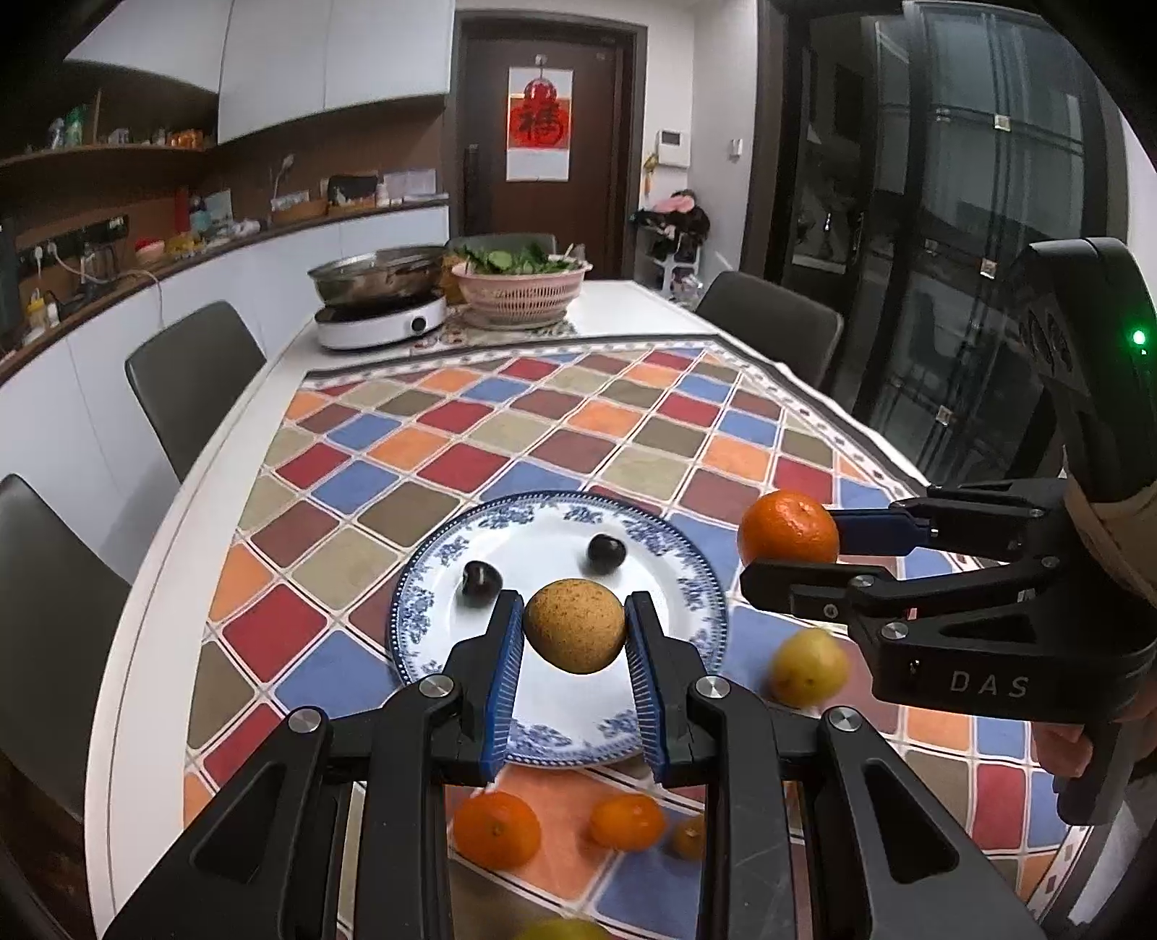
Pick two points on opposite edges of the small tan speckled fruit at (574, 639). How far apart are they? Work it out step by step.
Physical size ≈ 2.5 cm
Endpoints: (574, 578), (574, 674)
Apparent size = 674 − 578 = 96 px
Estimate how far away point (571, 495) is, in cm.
35.9
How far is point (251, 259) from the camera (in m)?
1.293
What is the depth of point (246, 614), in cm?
25.7
